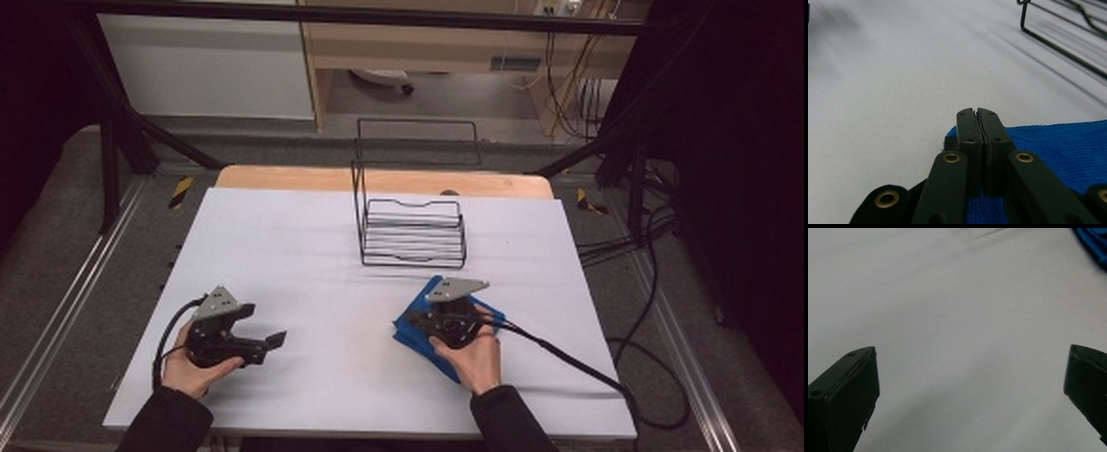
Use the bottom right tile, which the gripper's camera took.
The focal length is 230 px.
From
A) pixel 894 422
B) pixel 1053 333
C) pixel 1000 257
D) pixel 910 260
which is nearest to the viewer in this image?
pixel 894 422

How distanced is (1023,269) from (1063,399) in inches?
5.20

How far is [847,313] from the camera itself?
0.166 metres

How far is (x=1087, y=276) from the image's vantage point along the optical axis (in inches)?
9.18

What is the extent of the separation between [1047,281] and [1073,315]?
0.140 feet

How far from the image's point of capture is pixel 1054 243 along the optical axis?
262 millimetres

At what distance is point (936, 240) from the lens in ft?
0.775

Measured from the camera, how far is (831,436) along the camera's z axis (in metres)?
0.060

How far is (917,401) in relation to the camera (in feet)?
0.445

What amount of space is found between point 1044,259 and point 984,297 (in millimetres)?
95

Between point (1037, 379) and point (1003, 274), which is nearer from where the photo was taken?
point (1037, 379)

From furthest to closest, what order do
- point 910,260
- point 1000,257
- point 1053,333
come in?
point 1000,257
point 910,260
point 1053,333

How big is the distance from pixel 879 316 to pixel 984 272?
0.106 metres

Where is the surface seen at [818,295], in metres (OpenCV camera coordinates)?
(-0.107, -0.034, 0.172)

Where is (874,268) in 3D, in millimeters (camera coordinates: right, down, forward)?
(-73, -63, 199)

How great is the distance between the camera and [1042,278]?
0.221m

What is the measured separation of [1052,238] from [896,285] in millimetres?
191

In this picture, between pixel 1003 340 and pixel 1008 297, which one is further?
pixel 1008 297

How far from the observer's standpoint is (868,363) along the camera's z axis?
82 mm

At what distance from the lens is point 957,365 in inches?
6.08

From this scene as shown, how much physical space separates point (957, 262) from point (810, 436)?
0.193 metres

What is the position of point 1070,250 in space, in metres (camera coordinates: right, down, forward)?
(0.125, -0.099, 0.258)
